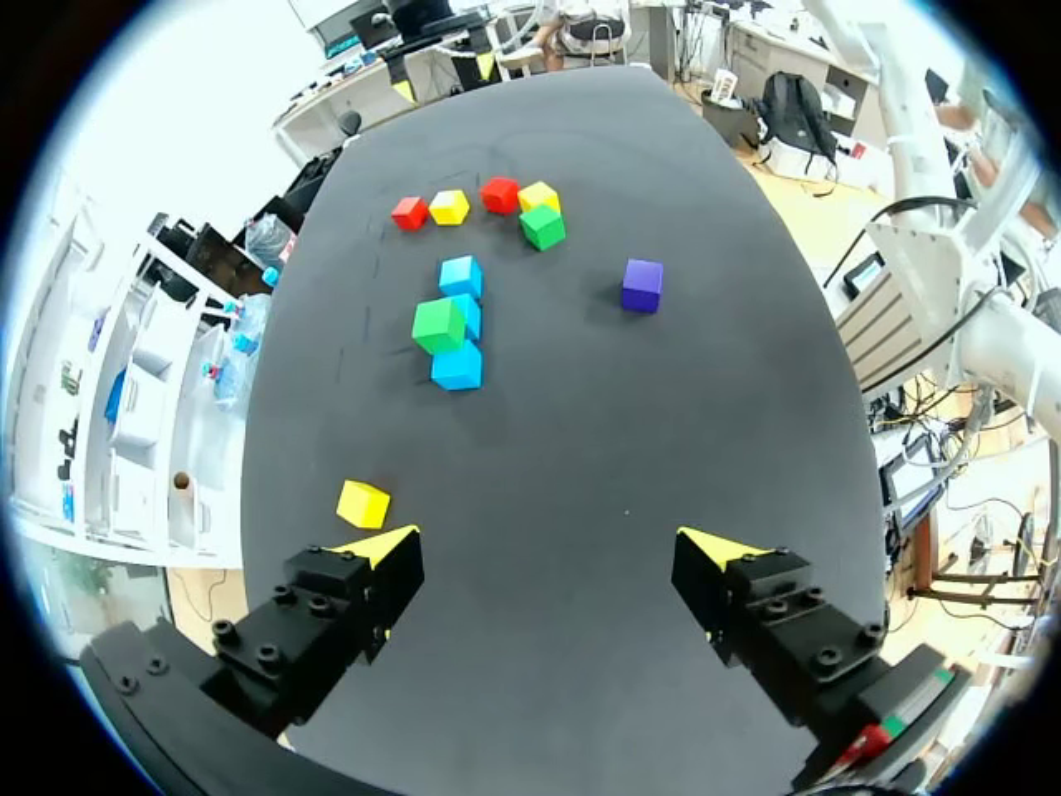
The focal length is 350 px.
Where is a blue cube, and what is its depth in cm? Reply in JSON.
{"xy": [455, 368], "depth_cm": 25.8}
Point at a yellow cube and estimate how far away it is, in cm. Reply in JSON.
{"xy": [362, 504], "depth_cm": 23.9}
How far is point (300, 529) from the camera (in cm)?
27.5
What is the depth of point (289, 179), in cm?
175.7
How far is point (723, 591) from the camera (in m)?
0.073
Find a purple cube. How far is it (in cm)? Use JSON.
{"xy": [642, 282], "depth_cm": 25.1}
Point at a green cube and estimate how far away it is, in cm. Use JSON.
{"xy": [440, 319], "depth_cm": 23.8}
